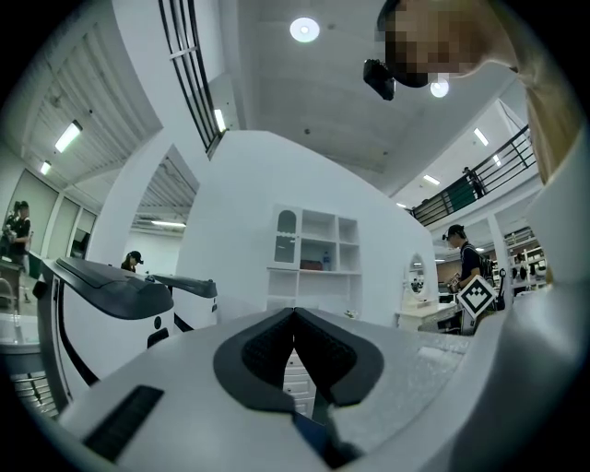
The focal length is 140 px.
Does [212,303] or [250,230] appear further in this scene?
[250,230]

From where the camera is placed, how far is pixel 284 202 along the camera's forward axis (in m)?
1.892

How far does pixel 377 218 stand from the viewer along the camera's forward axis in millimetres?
2040

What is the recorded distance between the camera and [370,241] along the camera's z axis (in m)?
1.896

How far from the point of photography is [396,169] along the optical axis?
5.056 meters

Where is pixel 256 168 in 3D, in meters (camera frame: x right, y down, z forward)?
(-0.613, -1.076, 2.030)

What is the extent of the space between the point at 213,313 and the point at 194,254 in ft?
2.792

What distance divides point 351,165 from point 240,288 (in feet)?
21.904

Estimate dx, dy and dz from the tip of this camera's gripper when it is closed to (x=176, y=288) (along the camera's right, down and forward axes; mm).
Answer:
(-910, 339, 723)

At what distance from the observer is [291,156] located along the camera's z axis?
86.51 inches

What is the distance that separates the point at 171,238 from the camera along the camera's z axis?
4.283m

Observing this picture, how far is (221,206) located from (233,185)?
0.377 meters

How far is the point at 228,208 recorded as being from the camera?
1.769 metres

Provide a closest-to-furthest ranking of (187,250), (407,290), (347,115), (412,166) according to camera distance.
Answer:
(187,250) → (407,290) → (347,115) → (412,166)

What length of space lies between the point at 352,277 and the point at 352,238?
49.3 centimetres

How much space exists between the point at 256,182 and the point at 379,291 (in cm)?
235.5

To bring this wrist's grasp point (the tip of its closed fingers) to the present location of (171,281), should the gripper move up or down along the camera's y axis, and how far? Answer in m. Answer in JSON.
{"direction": "down", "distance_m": 0.300}

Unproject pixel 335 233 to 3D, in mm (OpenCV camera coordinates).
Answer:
(442, -30, 1532)

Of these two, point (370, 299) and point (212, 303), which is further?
point (370, 299)

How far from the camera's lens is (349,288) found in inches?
63.67

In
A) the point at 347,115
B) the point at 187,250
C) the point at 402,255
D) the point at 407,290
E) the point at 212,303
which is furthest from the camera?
the point at 347,115

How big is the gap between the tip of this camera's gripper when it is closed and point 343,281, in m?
1.714

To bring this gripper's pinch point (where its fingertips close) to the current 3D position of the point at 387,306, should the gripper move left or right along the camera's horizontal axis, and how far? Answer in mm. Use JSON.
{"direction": "right", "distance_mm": 1291}

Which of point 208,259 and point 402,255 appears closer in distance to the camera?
point 208,259

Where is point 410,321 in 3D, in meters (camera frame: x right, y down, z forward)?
(1.518, 1.124, 1.362)

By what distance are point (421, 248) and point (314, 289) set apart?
217.5 centimetres

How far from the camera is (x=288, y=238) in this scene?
1.366 meters
